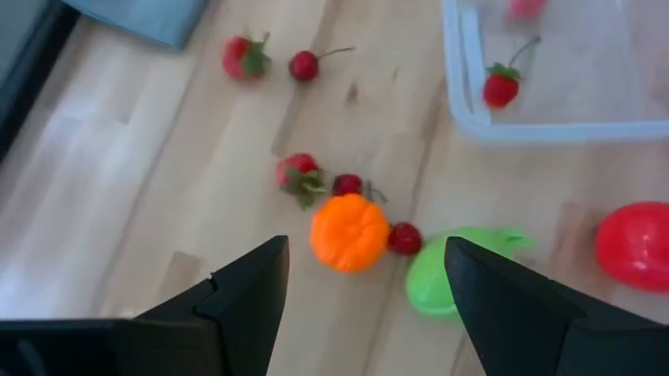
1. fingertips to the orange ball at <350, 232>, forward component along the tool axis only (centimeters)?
9.8 centimeters.
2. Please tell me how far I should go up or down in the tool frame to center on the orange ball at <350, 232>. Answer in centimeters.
4.3 centimeters down.
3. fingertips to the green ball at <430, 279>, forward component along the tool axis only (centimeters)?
8.1 centimeters.
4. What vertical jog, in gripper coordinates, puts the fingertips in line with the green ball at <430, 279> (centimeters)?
6.7 centimeters down.
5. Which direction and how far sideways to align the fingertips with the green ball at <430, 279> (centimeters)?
4.7 centimeters to the right.
